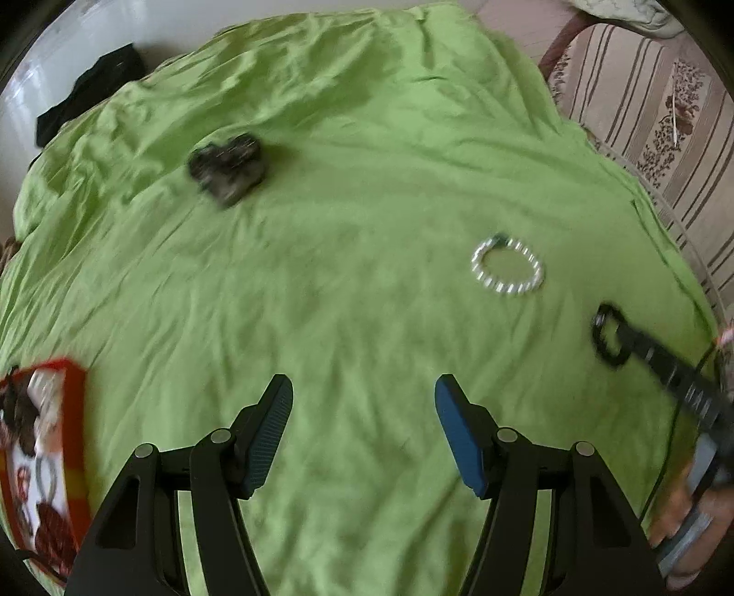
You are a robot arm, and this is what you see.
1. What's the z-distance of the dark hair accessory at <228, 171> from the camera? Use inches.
~9.7 in
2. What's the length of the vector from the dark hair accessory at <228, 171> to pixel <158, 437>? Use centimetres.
~25.8 cm
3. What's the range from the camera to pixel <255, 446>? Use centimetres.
~7.5 cm
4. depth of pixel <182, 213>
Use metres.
~0.267 m
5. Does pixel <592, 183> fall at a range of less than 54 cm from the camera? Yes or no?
Yes
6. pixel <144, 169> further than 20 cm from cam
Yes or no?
Yes
